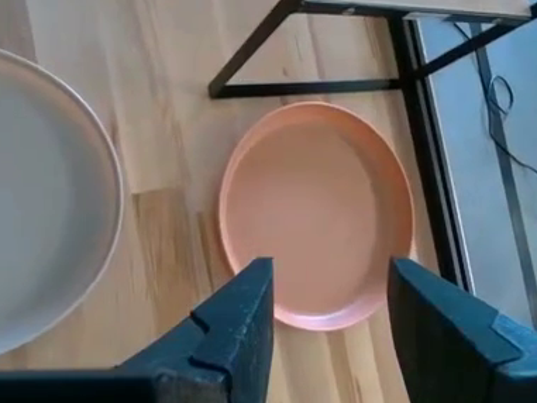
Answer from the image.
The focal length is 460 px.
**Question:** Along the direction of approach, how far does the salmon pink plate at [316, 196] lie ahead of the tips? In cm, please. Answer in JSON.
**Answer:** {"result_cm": 27.6}

